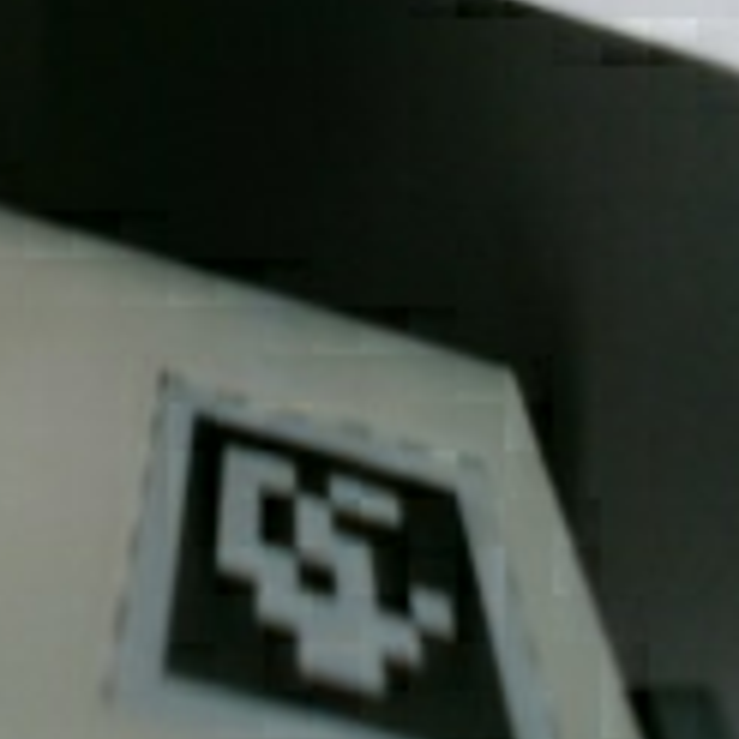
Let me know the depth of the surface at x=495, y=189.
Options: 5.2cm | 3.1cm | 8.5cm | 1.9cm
8.5cm
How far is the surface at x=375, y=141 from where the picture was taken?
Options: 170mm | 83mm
83mm
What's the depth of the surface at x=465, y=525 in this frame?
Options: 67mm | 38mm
67mm
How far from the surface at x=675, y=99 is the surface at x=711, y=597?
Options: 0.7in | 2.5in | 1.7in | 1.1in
1.1in
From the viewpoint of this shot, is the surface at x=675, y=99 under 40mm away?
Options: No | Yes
No
